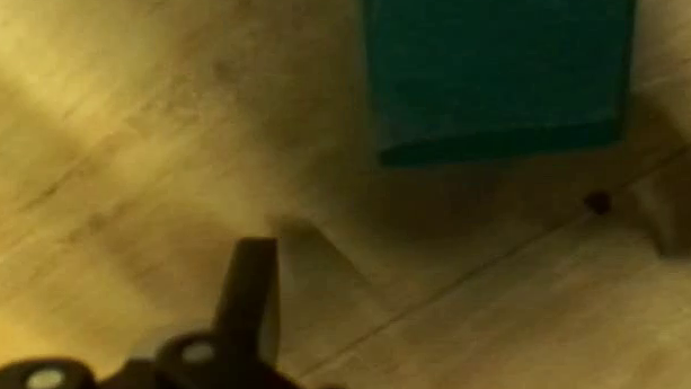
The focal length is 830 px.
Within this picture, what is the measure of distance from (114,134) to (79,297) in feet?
0.14

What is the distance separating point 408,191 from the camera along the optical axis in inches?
6.68

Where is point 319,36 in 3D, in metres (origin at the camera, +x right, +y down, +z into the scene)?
(-0.005, -0.029, 0.154)

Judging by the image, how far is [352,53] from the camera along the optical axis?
15.5cm

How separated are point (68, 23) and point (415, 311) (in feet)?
0.31

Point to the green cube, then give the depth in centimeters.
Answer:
(502, 37), 12.1 centimeters

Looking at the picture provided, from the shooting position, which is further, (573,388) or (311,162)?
(573,388)

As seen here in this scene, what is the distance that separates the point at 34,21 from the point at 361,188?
0.226ft

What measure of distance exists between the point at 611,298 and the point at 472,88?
8.1cm

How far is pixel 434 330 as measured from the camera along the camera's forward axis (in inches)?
7.40

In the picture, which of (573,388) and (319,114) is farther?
(573,388)

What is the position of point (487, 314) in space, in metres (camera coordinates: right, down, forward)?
(0.032, 0.027, 0.185)

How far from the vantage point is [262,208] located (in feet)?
0.56

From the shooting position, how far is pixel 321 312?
0.18 meters

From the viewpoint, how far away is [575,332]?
188 mm

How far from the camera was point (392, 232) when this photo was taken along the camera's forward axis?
175 mm

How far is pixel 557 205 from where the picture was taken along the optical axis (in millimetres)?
172

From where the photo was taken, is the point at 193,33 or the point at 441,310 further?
the point at 441,310
